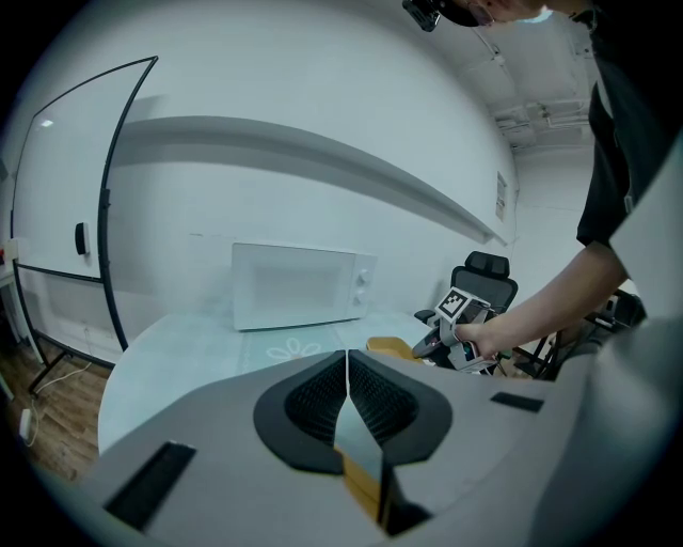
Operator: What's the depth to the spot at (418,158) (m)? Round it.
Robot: 0.80 metres
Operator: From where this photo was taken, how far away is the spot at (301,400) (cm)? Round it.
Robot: 6 centimetres
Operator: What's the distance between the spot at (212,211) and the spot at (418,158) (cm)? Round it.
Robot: 115 centimetres
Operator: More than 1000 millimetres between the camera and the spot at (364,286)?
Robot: No
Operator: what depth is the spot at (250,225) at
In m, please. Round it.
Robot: 0.70 metres
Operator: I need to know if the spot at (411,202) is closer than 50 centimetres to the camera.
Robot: No
